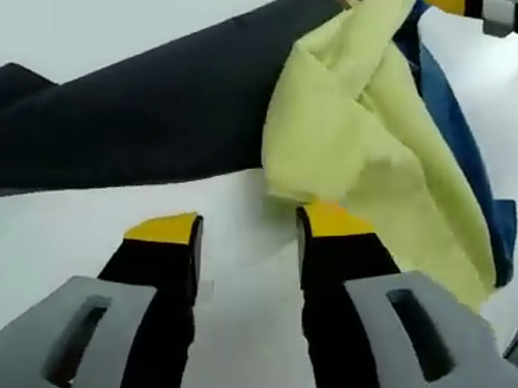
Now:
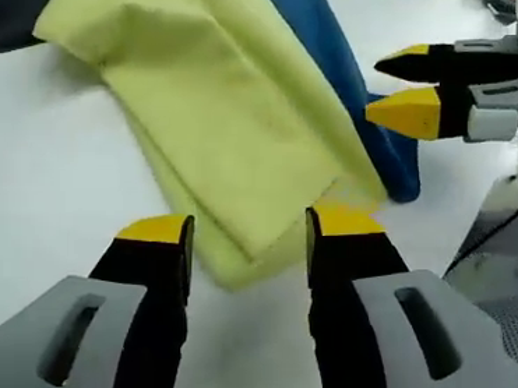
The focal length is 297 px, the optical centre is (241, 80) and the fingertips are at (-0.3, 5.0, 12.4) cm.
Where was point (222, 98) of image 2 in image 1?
[413, 230]
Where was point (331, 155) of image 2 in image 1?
[468, 259]
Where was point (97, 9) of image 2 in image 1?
[336, 162]
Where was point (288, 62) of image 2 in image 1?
[452, 186]
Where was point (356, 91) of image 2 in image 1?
[490, 203]
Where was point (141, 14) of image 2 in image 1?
[375, 164]
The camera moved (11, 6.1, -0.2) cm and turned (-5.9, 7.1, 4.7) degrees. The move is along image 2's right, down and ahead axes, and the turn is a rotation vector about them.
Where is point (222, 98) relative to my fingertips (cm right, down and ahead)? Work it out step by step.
In image 1: (413, 230)
Lens distortion: too large to triangulate
Depth by eye ≈ 17.4 cm
Right of the camera = (x − centre x) × depth ÷ focal length = (222 − 241) × 17.4 ÷ 297 = -1.1 cm
Down from the camera = (y − centre y) × depth ÷ focal length = (98 − 80) × 17.4 ÷ 297 = 1.1 cm
Offset = (right, down, depth) − fingertips = (-1.1, 1.1, 17.4) − (-0.3, 5.0, 12.4) = (-0.8, -3.9, 5.0) cm
Between the fingers? no
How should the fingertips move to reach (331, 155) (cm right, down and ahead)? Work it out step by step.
In image 1: (468, 259)
Lens distortion: too large to triangulate
Depth by eye ≈ 17.7 cm
Right of the camera ≈ 5.7 cm
Down from the camera ≈ 4.8 cm
Offset = (right, down, depth) − fingertips = (5.7, 4.8, 17.7) − (-0.3, 5.0, 12.4) = (6.0, -0.2, 5.3) cm
Between the fingers? no
